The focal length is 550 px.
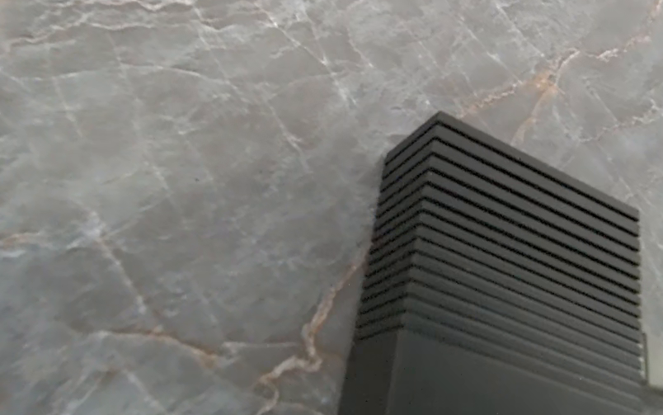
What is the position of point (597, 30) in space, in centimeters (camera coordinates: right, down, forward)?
(10.7, -6.7, 21.3)

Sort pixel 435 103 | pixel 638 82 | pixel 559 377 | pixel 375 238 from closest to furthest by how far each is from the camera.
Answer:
pixel 559 377 → pixel 375 238 → pixel 435 103 → pixel 638 82

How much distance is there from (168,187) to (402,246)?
0.179 feet

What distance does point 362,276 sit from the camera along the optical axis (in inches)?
5.54

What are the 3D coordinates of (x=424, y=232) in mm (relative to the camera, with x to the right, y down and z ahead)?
(19, 4, 113)

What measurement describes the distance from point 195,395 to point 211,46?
8.0 cm

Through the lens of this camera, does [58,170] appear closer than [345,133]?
Yes

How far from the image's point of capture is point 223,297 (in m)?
0.126

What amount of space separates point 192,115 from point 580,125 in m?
0.134

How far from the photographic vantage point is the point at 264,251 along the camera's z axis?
0.438 ft

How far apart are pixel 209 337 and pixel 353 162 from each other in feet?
0.185

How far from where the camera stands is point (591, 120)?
0.638ft

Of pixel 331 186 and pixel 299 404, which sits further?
pixel 331 186

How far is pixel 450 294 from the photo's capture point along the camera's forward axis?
111 mm

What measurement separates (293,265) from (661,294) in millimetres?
128

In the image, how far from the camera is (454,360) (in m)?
0.106

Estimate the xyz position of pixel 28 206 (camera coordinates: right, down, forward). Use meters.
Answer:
(-0.061, -0.001, 0.118)

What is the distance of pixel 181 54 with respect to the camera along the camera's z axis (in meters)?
0.141

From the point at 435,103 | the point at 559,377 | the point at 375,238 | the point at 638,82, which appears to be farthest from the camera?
the point at 638,82

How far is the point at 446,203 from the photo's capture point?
0.385 ft

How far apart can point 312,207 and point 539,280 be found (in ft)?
0.185

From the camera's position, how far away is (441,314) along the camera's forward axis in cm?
10.8

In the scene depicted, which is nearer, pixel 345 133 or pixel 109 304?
pixel 109 304
